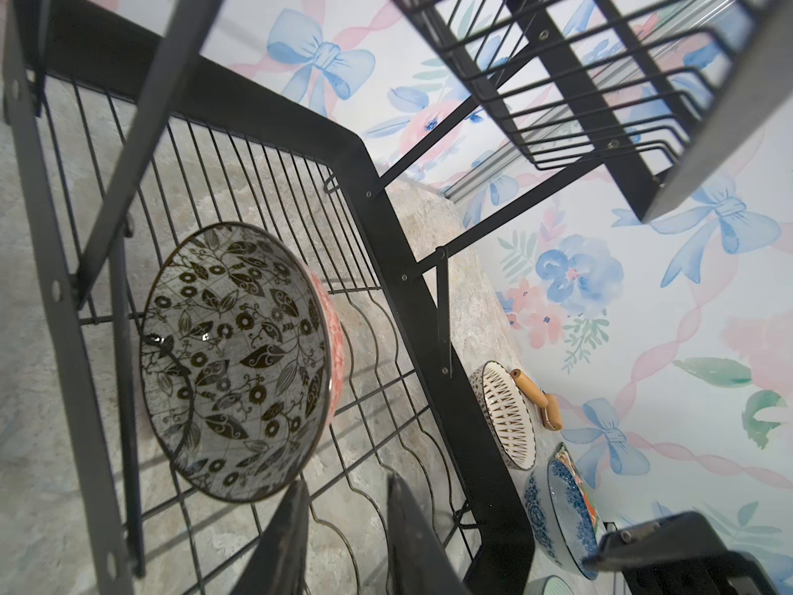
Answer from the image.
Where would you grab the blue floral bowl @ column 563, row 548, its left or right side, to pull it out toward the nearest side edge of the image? right
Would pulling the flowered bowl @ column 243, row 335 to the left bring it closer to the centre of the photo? no
